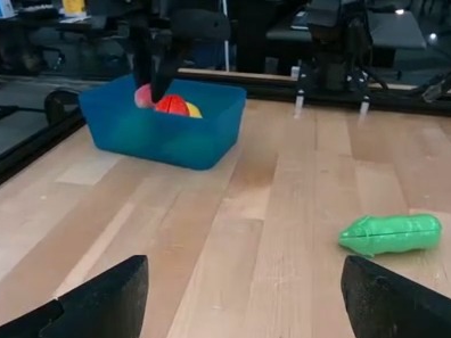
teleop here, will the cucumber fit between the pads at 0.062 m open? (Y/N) Y
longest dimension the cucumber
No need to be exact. Estimated 0.08 m.
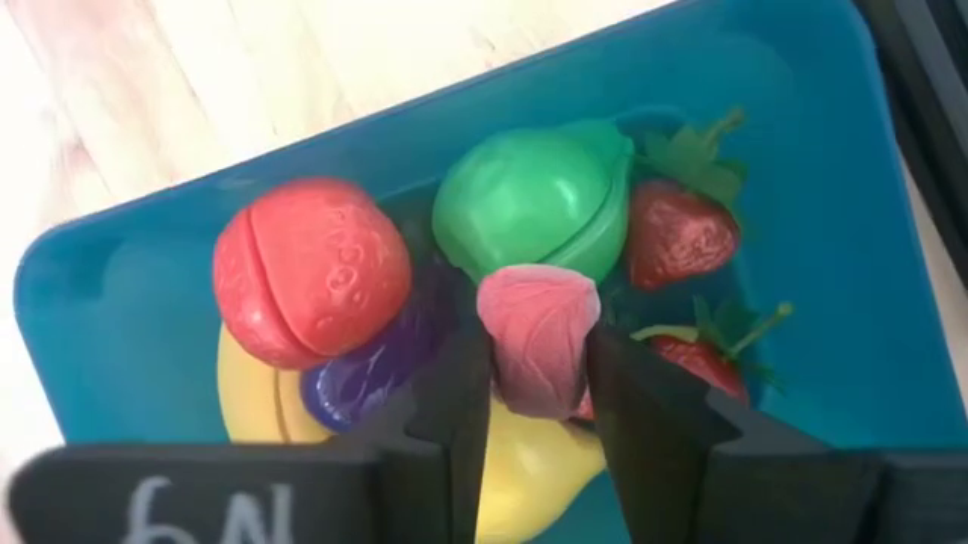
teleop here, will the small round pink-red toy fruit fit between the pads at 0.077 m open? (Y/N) Y
